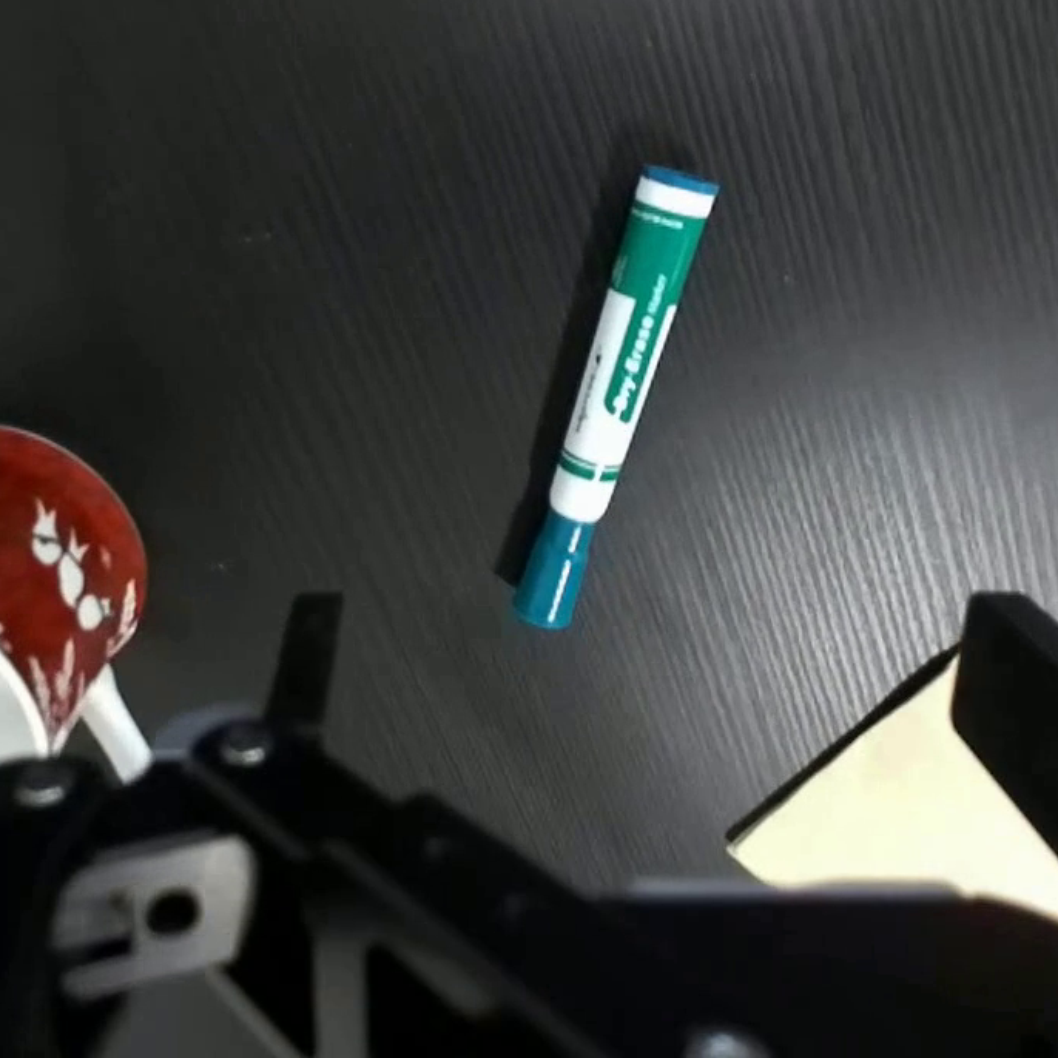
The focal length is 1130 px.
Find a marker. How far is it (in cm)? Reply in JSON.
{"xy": [670, 196], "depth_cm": 27.4}
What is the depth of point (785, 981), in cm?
8.5
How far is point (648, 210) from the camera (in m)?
0.28
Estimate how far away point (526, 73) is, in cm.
27.9
